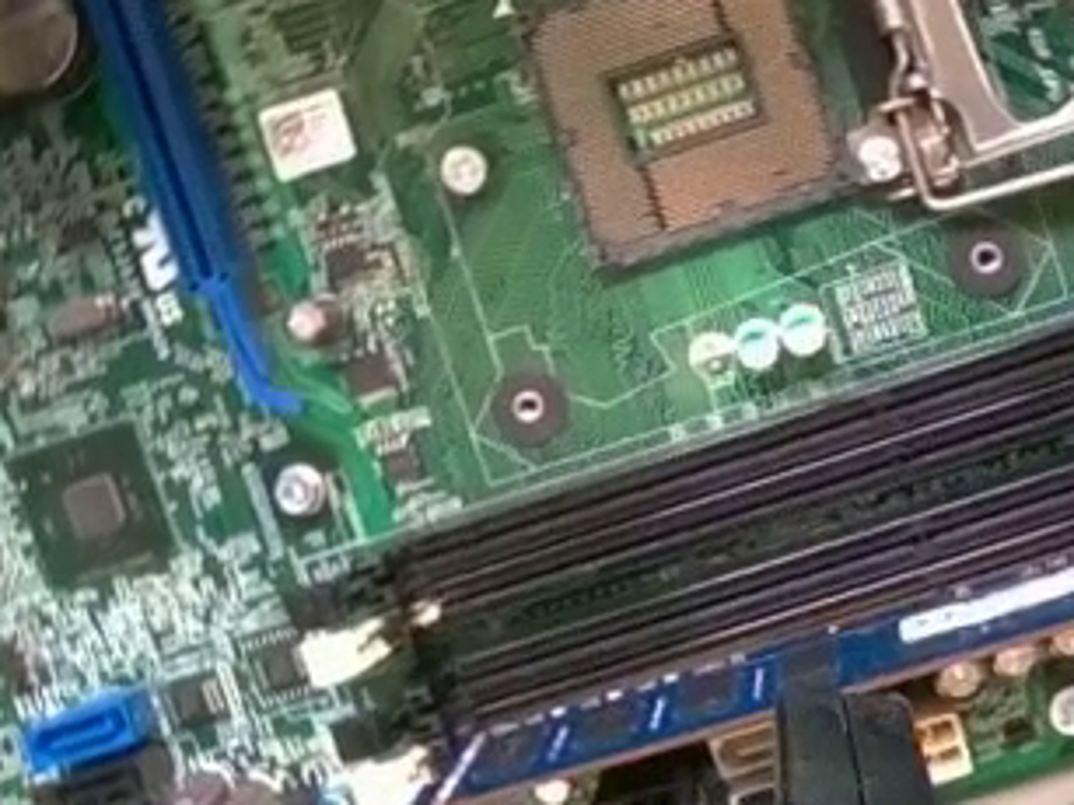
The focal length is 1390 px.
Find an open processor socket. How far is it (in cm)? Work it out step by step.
Pixel: (673, 99)
Edges: (557, 144), (812, 67)
Apparent span = sqrt((812 - 557)^2 + (144 - 67)^2) = 266 px
Actual span: about 4.1 cm
Depth = focal length * actual span / apparent span = 1390 * 4.1 / 266 = 21.4 cm
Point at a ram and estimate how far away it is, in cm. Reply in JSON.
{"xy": [1009, 593], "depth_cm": 19.5}
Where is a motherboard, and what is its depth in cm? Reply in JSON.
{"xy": [502, 330], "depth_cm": 21.7}
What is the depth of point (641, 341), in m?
0.216
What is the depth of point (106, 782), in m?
0.219
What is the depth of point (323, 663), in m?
0.202
